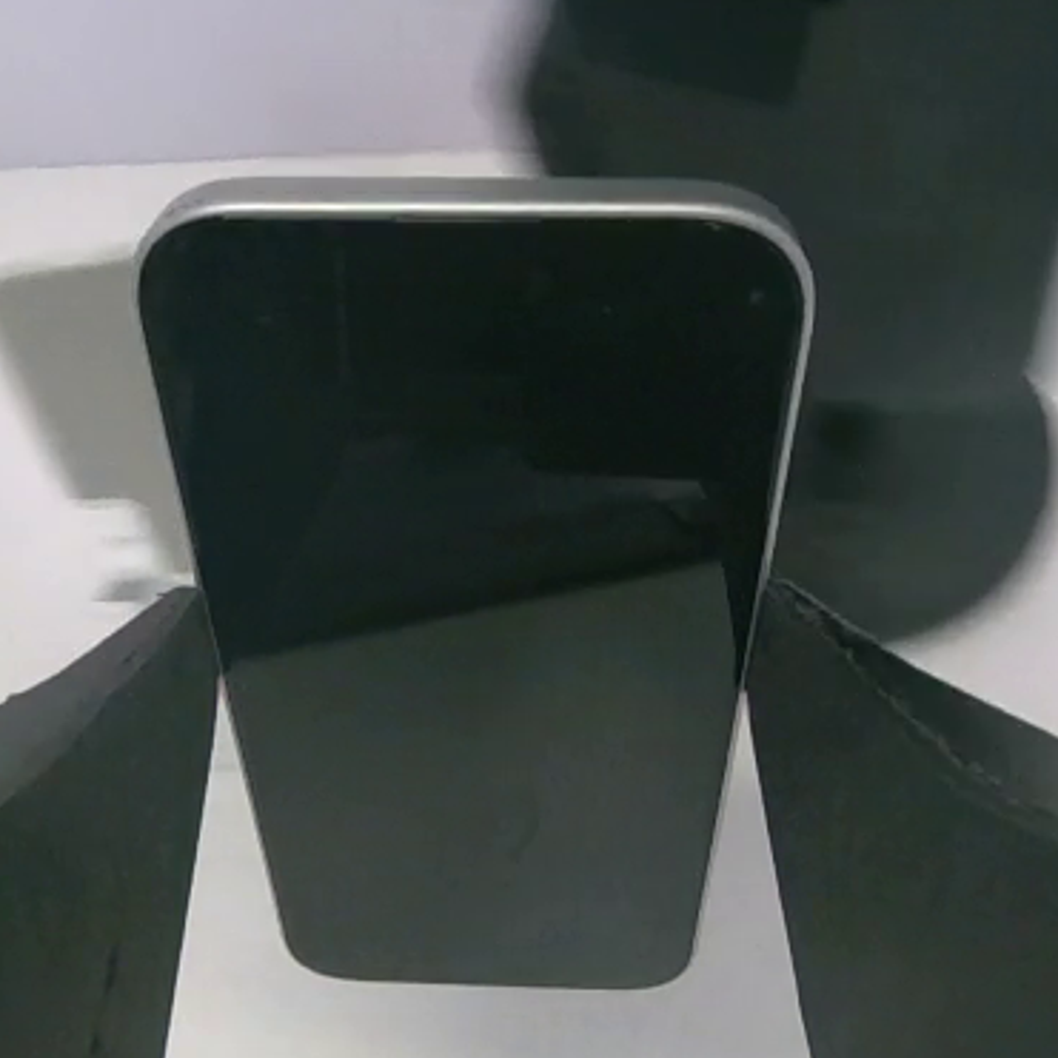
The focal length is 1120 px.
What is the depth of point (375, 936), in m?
0.185
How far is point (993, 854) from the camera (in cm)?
7.6
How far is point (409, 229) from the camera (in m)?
0.106
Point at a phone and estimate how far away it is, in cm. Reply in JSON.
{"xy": [477, 414], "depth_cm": 11.9}
